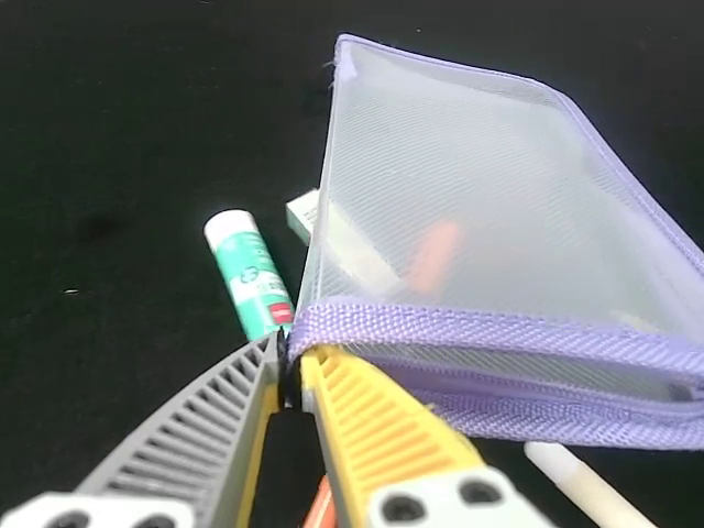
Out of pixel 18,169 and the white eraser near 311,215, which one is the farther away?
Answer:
pixel 18,169
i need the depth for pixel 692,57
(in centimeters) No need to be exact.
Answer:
~31 cm
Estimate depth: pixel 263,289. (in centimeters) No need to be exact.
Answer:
~19 cm
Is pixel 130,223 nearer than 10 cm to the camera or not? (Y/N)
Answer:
N
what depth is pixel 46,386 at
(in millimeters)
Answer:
~186 mm
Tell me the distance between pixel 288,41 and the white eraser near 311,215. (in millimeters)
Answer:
~156 mm
